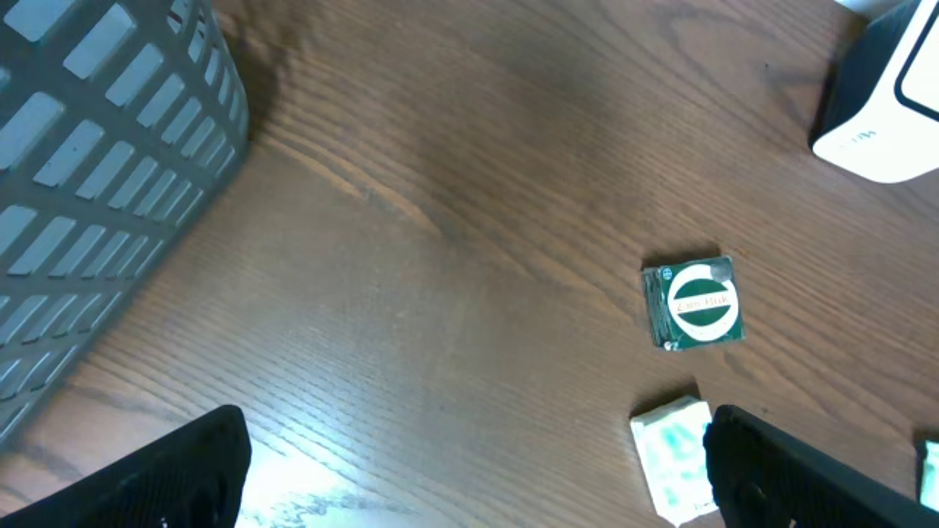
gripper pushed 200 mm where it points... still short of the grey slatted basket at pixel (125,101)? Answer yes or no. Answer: no
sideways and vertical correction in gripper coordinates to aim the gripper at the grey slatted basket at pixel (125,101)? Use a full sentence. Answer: In the gripper's frame, pointing the fingers straight at the grey slatted basket at pixel (125,101) calls for a shift of 12.7 cm left and 5.0 cm up.
